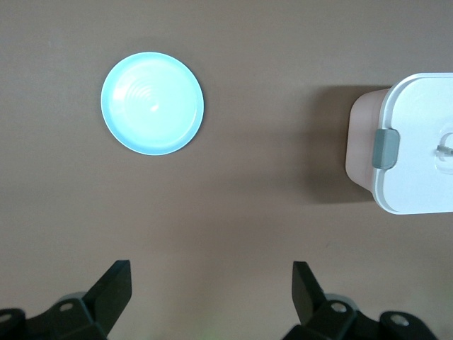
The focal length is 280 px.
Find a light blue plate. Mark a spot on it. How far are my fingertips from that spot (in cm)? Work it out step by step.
Where the fingertips would meet: at (211, 276), depth ≈ 16.4 cm
Light blue plate: at (151, 95), depth ≈ 51.4 cm
Forward = object depth - fingertip depth = 51.4 - 16.4 = 35.0 cm
Right of the fingertips ≈ -13.4 cm
Down from the fingertips ≈ -20.7 cm
Straight-line distance = √(forward² + right² + down²) = √(35.0² + (-13.4)² + (-20.7)²) = 42.8 cm
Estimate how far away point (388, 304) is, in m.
0.720
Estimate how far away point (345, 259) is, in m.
0.667
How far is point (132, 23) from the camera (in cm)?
48.7
